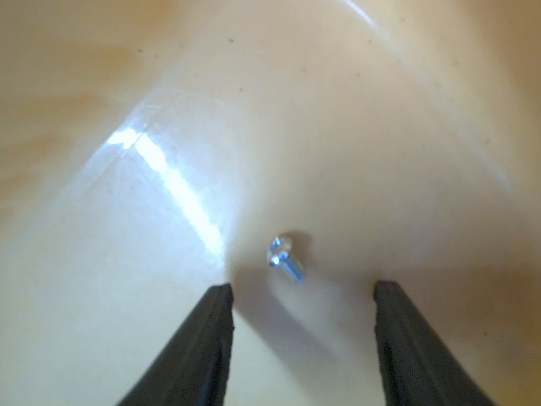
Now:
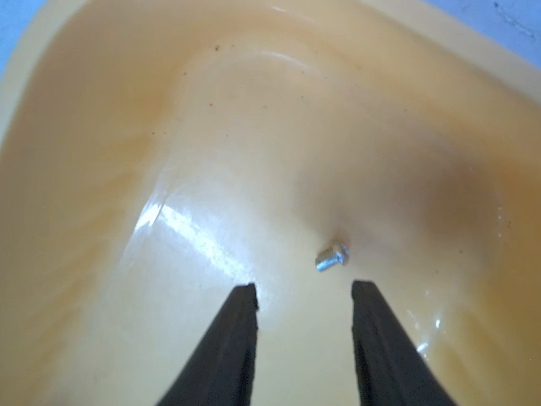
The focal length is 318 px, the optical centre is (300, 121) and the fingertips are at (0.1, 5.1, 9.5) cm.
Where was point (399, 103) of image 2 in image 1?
[482, 129]
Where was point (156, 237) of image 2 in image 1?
[107, 187]
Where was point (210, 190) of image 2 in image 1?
[197, 152]
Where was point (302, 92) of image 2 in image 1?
[360, 68]
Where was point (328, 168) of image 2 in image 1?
[359, 180]
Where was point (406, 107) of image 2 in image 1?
[489, 137]
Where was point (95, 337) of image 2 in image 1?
out of view
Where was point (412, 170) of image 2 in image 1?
[465, 219]
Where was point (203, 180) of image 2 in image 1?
[190, 136]
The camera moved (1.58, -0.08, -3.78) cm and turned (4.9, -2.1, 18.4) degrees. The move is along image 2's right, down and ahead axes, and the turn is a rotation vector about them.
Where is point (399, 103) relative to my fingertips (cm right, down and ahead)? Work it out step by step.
Same point in image 1: (482, 129)
Lens distortion: small
With the camera's turn undone = (482, 129) rotated by (-4.9, 2.1, -18.4) degrees = (495, 95)
Parallax in x = 495 − 399 = 96 px
Pixels from centre = 495 − 300 = 195 px
Depth = (focal length × move right − pixels from centre × move ahead) / parallax = (318 × 1.58 − 195 × (-3.78)) / 96 = (502.44 − (-737.1)) / 96 = 1239.54 / 96 = 12.9 cm
Right of the camera = (x − centre x) × depth / focal length = (399 − 300) × 12.9 / 318 = 4.0 cm
Down from the camera = (y − centre y) × depth / focal length = (103 − 121) × 12.9 / 318 = -0.7 cm
Offset = (right, down, depth) − fingertips = (4.0, -0.7, 12.9) − (0.1, 5.1, 9.5) = (3.9, -5.8, 3.4) cm
If I closed now, would that point be between the fingertips? no
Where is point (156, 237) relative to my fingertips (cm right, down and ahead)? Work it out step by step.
Same point in image 1: (107, 187)
Lens distortion: small, but non-square pixels can throw off triangulation
Depth by eye ≈ 13.8 cm
Right of the camera ≈ -6.3 cm
Down from the camera ≈ 4.7 cm
Offset = (right, down, depth) − fingertips = (-6.3, 4.7, 13.8) − (0.1, 5.1, 9.5) = (-6.4, -0.4, 4.3) cm
If I closed now, would that point be between the fingertips? no
